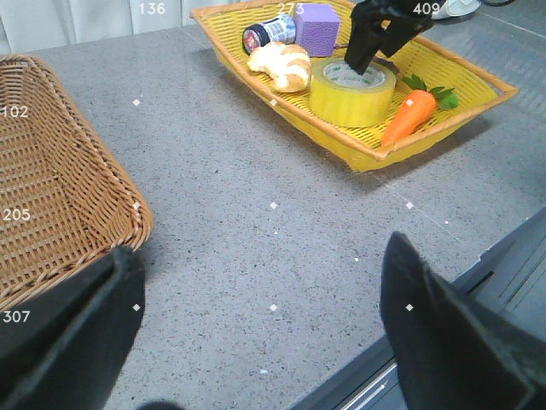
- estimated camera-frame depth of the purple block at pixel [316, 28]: 652 mm.
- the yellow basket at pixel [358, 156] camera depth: 447 mm.
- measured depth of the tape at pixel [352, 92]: 513 mm.
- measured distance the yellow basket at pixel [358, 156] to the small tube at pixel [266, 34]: 299 mm.
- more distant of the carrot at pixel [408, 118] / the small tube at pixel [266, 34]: The small tube.
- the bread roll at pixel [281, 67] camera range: 580 mm.
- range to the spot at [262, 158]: 495 mm.
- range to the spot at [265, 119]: 559 mm.
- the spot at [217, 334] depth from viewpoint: 325 mm.
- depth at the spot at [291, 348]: 322 mm.
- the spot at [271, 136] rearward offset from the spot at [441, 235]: 104 mm.
